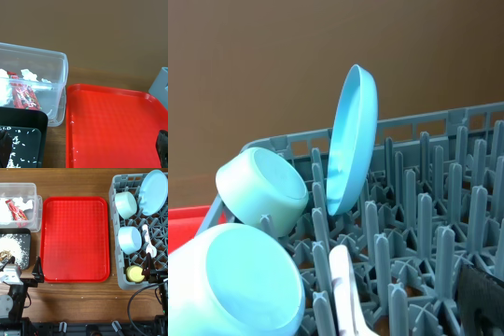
### You're looking through the wrist camera. How would you move to aim straight at the blue bowl seen at (244, 279)?
A. left 4.7 centimeters and up 8.8 centimeters
B. right 4.7 centimeters and down 8.8 centimeters
C. right 4.7 centimeters and up 8.8 centimeters
D. left 4.7 centimeters and down 8.8 centimeters
D

### The white utensil seen at (341, 289) is on the left or the right of the end effector?
A. left
B. right
B

### Quick one: depth of the white utensil seen at (341, 289)?
A. 7.0 centimeters
B. 10.8 centimeters
C. 26.0 centimeters
D. 16.8 centimeters
C

### Estimate the vertical offset, in the tool frame, from the end-effector axis to the white utensil seen at (341, 289).
A. up 13.3 centimeters
B. down 13.3 centimeters
B

### What's the forward offset of the blue bowl seen at (244, 279) from the fingertips along the tool axis?
A. 8.7 centimeters
B. 5.1 centimeters
C. 3.0 centimeters
D. 14.9 centimeters
A

